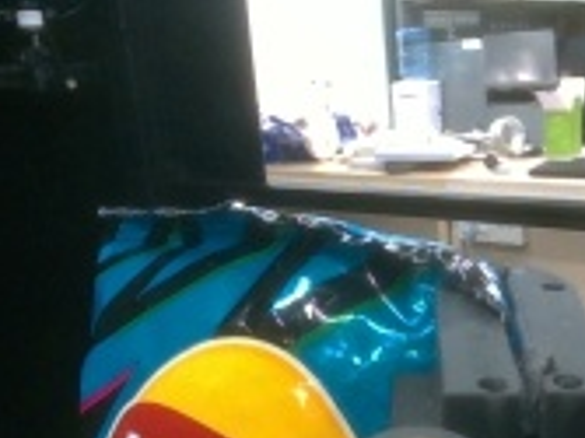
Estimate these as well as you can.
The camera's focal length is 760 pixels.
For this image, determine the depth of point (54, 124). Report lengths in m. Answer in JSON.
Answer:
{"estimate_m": 1.59}
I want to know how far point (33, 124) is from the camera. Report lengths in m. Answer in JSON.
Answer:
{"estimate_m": 1.56}
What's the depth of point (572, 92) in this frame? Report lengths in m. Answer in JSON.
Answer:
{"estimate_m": 1.94}
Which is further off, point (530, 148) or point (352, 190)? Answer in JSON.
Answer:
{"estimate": "point (530, 148)"}
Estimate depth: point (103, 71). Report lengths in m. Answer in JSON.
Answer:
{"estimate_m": 1.63}
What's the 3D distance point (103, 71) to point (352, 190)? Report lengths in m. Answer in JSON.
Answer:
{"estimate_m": 0.57}
